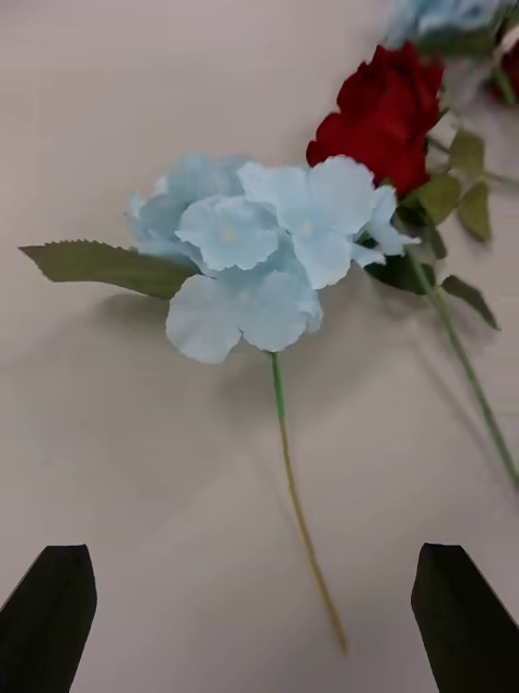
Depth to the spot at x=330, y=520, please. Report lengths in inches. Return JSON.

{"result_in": 10.2}

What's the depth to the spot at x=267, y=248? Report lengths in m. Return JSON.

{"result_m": 0.179}

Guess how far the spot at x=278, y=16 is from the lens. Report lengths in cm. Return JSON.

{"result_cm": 36.9}

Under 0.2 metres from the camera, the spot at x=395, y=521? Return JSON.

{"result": false}

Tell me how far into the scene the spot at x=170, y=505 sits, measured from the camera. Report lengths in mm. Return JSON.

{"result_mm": 240}

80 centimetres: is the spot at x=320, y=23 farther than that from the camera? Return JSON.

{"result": false}

